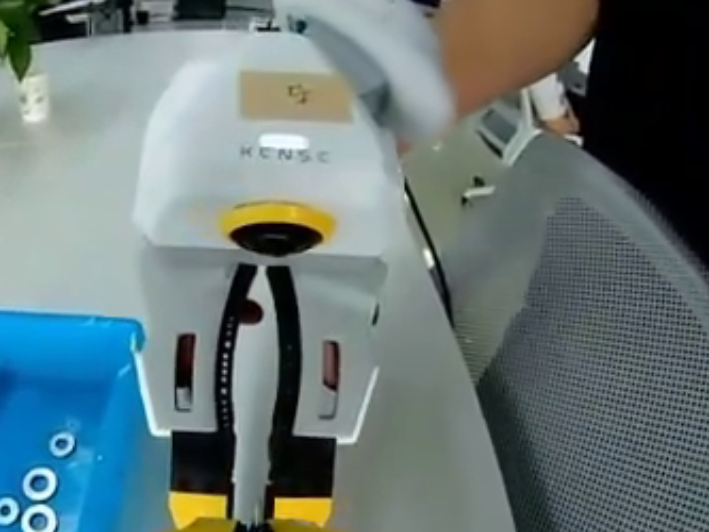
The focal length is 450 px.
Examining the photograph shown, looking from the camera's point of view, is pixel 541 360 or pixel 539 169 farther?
pixel 539 169

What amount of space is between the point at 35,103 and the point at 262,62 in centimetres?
68.5

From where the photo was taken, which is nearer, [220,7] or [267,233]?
[267,233]

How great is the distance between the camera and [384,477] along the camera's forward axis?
227 millimetres

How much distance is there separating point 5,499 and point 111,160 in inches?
16.55

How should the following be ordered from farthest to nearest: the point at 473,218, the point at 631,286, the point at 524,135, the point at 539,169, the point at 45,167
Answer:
the point at 524,135 → the point at 45,167 → the point at 473,218 → the point at 539,169 → the point at 631,286

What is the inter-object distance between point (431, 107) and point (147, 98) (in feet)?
2.361

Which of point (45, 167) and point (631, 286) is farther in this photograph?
point (45, 167)

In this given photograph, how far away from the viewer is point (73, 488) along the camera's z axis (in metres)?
0.172

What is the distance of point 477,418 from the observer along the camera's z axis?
274 millimetres

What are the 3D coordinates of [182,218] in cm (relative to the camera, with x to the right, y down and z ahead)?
(-4.1, -1.2, 10.2)

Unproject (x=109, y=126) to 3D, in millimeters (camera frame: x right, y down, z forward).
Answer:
(-341, -214, 563)

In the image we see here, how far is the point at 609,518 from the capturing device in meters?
0.196

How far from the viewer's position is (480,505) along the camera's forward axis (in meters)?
0.223

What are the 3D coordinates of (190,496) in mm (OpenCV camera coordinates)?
(-52, 78, 129)

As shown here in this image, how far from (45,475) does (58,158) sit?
17.34 inches

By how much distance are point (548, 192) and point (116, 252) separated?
0.349 meters

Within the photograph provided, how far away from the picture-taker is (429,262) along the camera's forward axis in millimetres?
404

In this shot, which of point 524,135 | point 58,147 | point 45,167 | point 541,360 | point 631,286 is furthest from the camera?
point 524,135

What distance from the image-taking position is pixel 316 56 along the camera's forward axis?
0.102 m

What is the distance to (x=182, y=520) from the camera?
0.412 feet

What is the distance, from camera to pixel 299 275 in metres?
0.153

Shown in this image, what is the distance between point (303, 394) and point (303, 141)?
0.291 ft
